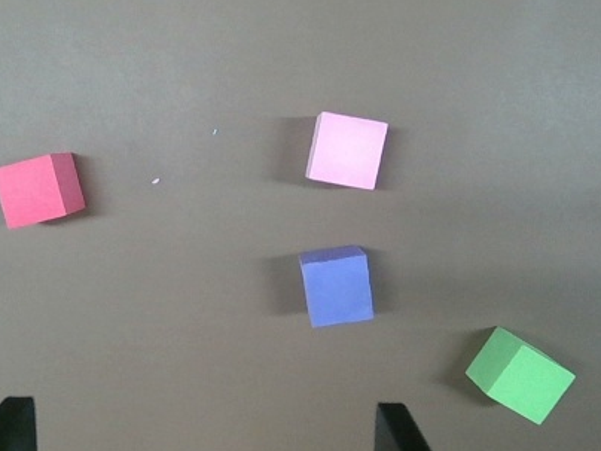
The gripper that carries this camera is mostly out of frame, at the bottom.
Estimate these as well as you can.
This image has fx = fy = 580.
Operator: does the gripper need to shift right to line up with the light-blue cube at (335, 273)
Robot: Yes
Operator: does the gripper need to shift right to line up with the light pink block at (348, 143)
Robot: Yes
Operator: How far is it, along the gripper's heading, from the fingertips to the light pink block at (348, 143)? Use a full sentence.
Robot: Along the gripper's pointing direction, the light pink block at (348, 143) lies ahead of the fingertips by 15 in.
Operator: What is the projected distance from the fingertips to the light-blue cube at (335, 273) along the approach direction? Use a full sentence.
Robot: In the gripper's forward direction, the gap from the tips to the light-blue cube at (335, 273) measures 15 in.
